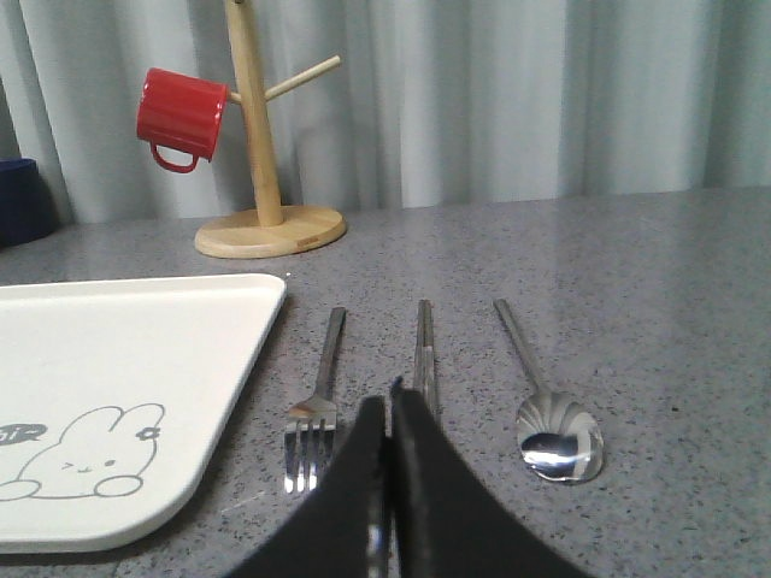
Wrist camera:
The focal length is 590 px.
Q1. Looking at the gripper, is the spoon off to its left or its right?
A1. Right.

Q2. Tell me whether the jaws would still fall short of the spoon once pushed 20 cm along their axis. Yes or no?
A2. No.

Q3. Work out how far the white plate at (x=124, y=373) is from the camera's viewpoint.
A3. 35.3 cm.

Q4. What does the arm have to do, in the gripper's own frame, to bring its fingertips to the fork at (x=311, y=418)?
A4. Left by 3.6 cm, down by 8.7 cm and forward by 13.5 cm.

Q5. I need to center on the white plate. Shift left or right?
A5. Left.

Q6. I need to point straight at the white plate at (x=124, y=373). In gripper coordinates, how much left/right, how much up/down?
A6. Left by 15.7 cm and down by 10.8 cm.

